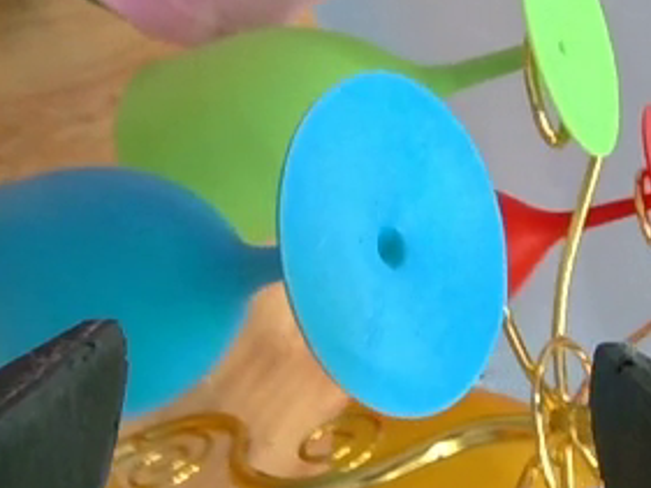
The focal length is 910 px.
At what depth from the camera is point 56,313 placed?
241 millimetres

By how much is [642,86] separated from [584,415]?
532mm

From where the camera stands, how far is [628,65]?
0.742 metres

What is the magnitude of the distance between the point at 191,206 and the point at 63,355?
12.7 cm

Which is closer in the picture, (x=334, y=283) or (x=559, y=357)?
(x=334, y=283)

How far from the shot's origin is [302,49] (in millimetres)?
316

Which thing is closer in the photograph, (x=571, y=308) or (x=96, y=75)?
(x=96, y=75)

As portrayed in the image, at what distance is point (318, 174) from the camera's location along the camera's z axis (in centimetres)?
18.0

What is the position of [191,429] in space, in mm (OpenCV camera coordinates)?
(-58, 81, 398)

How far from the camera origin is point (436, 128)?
0.688ft

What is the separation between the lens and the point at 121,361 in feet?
0.491

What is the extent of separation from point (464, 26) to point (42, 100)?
401 mm

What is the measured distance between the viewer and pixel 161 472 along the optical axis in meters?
0.375

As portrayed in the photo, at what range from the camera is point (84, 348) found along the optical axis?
0.131m

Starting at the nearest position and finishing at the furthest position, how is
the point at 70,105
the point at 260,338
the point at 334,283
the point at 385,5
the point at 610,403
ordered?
the point at 610,403 → the point at 334,283 → the point at 70,105 → the point at 260,338 → the point at 385,5

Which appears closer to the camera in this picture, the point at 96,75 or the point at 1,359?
the point at 1,359

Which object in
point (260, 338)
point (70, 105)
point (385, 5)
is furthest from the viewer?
point (385, 5)

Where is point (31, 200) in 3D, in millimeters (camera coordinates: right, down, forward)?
(-82, -12, 255)

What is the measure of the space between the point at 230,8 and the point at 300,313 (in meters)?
0.228

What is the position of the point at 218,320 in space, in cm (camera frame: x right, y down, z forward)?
(-2.9, 2.1, 24.8)

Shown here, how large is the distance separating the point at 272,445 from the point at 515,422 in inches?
15.43

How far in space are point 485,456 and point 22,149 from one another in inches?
12.44

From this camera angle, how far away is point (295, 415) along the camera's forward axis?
0.689 metres
